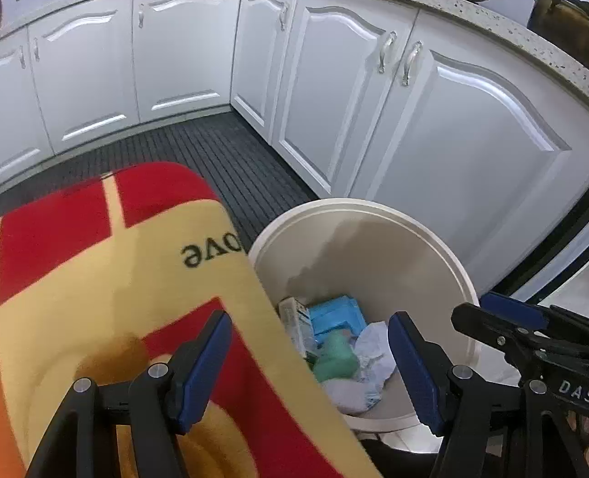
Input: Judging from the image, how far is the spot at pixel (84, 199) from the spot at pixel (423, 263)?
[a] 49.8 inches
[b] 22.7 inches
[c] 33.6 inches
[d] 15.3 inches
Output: [d]
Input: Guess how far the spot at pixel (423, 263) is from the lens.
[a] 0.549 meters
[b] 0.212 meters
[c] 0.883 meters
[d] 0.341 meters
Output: [d]
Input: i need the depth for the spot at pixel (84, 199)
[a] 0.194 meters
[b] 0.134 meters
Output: [a]
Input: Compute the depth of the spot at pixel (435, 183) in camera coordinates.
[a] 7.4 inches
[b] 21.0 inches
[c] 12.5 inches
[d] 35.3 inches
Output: [b]
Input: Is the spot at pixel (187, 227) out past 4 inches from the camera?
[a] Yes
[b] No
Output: [a]
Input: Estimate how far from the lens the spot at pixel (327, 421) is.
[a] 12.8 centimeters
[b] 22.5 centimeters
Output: [a]
